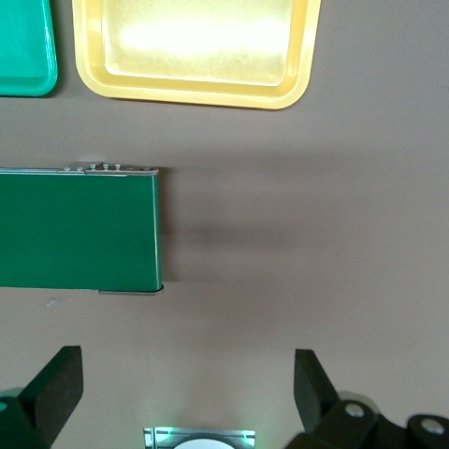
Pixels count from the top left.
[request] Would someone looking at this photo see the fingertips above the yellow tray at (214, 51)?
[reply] No.
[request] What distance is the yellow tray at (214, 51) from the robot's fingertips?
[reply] Around 37.0 centimeters to the yellow tray.
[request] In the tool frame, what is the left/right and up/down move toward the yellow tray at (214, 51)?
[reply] It's 1.2 centimeters to the right and 23.2 centimeters up in the gripper's frame.
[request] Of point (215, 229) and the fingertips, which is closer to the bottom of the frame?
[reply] The fingertips are nearer the bottom of the frame than point (215, 229).
